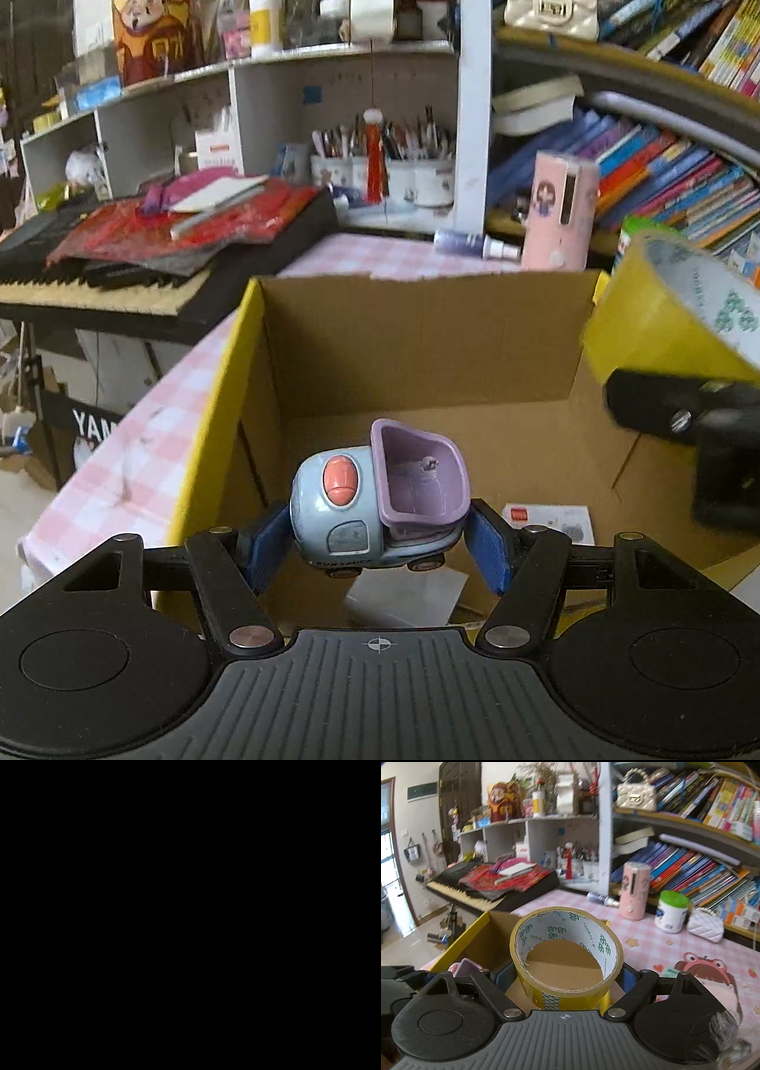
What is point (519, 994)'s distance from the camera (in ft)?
0.986

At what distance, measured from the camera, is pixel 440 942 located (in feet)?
4.125

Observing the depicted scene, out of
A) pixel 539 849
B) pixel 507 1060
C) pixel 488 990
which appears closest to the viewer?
pixel 507 1060

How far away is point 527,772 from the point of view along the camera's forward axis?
0.784 metres

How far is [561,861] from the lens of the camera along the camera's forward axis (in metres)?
0.858

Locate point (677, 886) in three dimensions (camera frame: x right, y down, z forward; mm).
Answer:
(402, -114, 522)

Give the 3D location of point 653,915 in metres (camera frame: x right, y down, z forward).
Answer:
(0.293, -0.013, 0.528)

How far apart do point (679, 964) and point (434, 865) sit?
270.5cm

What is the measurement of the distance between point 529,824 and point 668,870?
0.639 m

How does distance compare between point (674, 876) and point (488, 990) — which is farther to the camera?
point (674, 876)

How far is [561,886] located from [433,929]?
1.986 metres

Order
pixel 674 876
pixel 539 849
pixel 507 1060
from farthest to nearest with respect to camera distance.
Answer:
1. pixel 539 849
2. pixel 674 876
3. pixel 507 1060

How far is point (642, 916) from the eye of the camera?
505 mm

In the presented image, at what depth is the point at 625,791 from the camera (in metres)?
0.416

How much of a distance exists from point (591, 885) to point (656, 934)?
0.390m

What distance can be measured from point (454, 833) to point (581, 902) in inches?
75.40

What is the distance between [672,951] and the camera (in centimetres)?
38.1

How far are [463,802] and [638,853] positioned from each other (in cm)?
176.3

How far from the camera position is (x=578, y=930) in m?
0.153

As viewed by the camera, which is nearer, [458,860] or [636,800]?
[636,800]

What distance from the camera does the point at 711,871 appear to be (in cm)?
42.0

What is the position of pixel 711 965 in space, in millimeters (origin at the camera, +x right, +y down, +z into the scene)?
(371, 116, 318)

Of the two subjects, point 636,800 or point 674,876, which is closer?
point 636,800
